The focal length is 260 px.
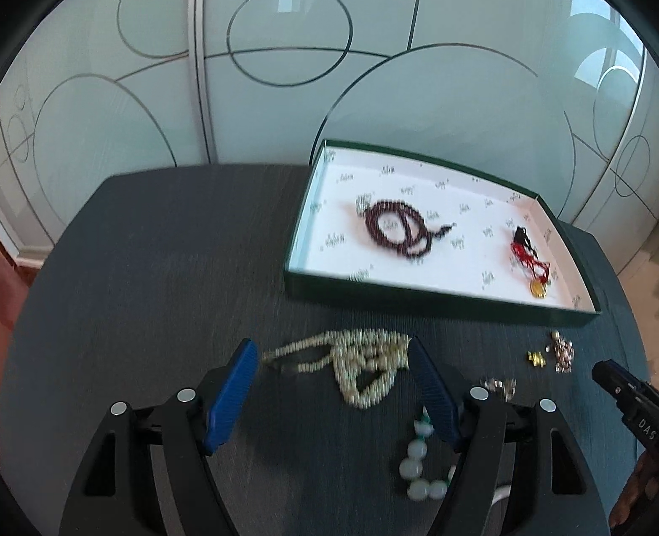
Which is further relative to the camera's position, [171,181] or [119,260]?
[171,181]

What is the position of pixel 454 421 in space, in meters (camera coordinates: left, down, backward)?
(-0.038, 0.047, -0.062)

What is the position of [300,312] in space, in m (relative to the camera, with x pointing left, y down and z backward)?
(0.021, 0.032, -0.181)

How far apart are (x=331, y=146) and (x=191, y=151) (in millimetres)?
220

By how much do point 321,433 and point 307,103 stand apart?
0.345 meters

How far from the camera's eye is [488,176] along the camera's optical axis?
290 millimetres

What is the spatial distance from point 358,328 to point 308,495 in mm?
118

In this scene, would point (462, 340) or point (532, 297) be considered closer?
point (462, 340)

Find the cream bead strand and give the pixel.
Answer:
(364, 365)

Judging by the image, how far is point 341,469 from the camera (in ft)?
0.378

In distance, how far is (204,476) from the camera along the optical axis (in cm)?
4.0

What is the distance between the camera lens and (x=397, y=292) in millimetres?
162

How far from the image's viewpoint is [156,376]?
137mm

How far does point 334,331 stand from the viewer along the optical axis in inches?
6.84

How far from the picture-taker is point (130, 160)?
32.2cm

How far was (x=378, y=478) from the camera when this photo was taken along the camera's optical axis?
112 mm

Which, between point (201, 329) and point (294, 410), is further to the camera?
point (201, 329)

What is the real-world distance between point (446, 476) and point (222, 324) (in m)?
0.185
